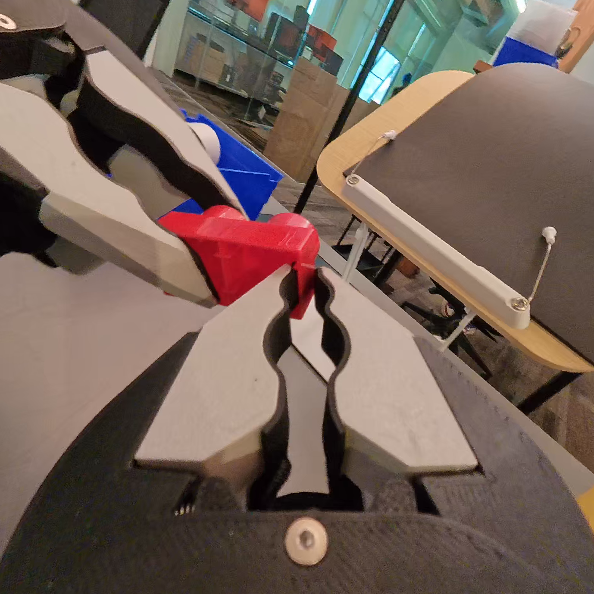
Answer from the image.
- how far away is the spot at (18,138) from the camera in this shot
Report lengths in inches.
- Looks like 4.3 inches.
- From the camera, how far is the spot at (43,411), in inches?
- 9.1 inches, roughly.
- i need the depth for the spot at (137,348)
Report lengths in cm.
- That's 30.0 centimetres.
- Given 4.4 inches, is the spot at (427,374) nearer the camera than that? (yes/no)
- Yes
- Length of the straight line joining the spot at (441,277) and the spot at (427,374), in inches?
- Close to 9.9 inches.
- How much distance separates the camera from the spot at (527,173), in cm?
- About 33.9 centimetres.
